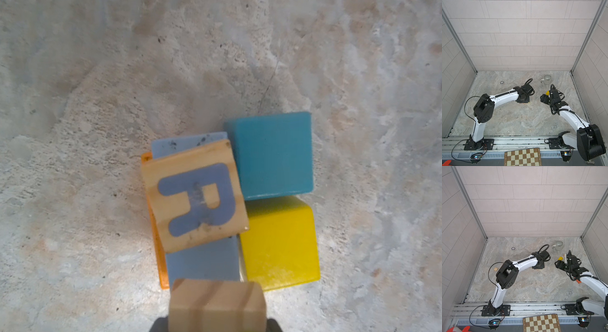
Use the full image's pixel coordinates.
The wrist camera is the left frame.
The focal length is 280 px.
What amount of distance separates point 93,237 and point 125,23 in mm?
93

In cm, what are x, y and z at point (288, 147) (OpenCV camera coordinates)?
(2.5, -0.6, 10.7)

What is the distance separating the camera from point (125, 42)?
12.3cm

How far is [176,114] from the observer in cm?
13.0

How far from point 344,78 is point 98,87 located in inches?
4.54

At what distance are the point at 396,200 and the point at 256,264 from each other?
88mm

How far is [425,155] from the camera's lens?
0.147 m

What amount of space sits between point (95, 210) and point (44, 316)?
0.186 ft

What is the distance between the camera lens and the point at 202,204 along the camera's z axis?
0.298 ft

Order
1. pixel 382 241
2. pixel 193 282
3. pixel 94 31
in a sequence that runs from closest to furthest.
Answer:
1. pixel 193 282
2. pixel 94 31
3. pixel 382 241

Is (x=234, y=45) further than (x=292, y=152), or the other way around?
(x=234, y=45)

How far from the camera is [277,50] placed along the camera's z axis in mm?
132

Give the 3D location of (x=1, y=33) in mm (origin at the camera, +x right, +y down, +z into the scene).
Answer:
(-94, -53, 117)

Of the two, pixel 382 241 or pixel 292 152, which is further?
pixel 382 241

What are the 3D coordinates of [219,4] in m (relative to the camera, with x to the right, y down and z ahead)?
(-0.001, -0.067, 0.126)

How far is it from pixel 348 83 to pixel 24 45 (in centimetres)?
14.8

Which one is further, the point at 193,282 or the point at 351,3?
the point at 351,3

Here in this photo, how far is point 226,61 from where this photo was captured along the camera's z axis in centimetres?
12.9

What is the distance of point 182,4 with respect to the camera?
124 millimetres

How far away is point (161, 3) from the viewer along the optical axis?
0.405ft

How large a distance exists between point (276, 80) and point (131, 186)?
83mm

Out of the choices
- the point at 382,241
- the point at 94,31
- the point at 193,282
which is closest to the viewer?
the point at 193,282

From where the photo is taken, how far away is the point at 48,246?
13.1 cm
